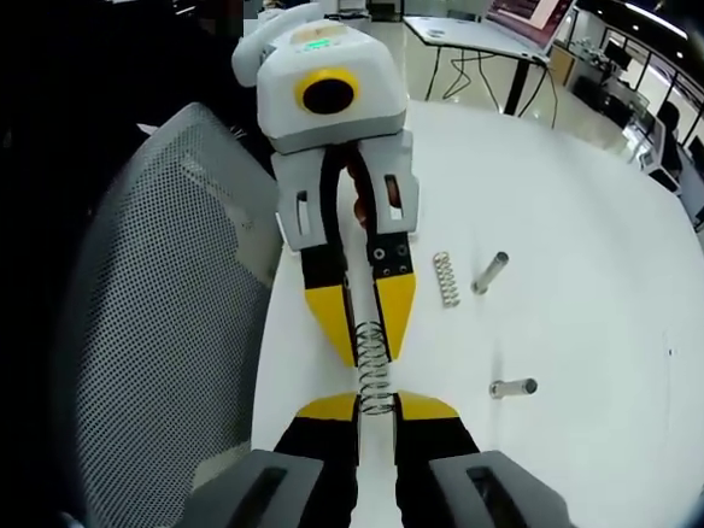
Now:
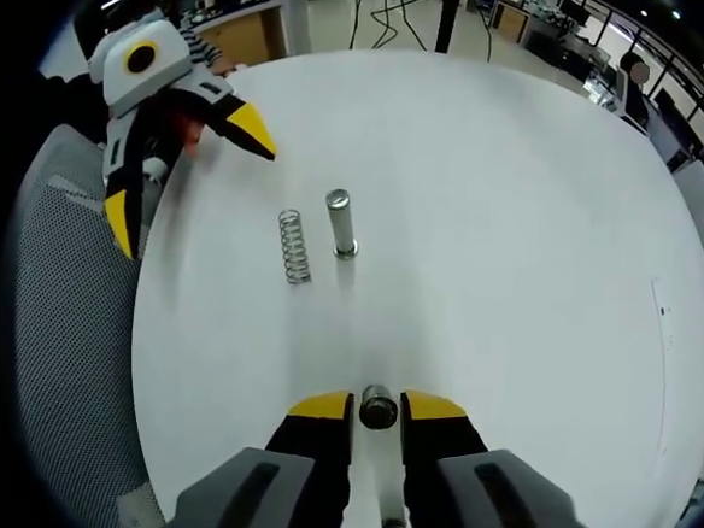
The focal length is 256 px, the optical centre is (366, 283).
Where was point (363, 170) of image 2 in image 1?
[486, 229]
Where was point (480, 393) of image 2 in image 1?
[553, 392]
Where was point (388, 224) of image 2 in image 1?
[505, 274]
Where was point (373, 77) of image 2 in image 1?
[477, 140]
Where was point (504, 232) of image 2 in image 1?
[571, 287]
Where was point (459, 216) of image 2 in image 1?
[546, 273]
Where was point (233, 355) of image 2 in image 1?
hidden
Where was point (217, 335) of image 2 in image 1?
hidden
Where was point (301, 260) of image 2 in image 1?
[452, 291]
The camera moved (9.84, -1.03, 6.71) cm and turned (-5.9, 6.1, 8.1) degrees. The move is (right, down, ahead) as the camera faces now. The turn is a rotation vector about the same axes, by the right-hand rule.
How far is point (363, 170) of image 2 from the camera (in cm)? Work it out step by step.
Match in image 1: (486, 229)
Lens distortion: too large to triangulate
Estimated depth: about 20.0 cm
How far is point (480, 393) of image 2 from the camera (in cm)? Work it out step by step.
Match in image 1: (553, 392)
Lens distortion: too large to triangulate
Estimated depth: about 14.3 cm
